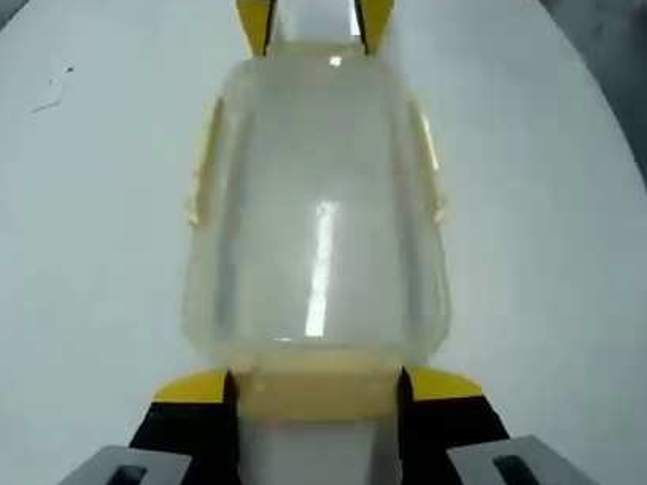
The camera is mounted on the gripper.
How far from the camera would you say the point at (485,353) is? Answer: The point at (485,353) sits about 15.9 cm away.
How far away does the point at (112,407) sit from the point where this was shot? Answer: Depth: 15.2 cm.
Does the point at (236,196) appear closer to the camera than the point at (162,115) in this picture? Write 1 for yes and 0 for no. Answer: 1
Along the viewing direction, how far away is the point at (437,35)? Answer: The camera is 25.5 cm from the point at (437,35).
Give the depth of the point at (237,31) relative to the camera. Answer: Roughly 26.5 cm from the viewpoint.
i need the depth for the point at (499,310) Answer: About 16.7 cm from the camera.
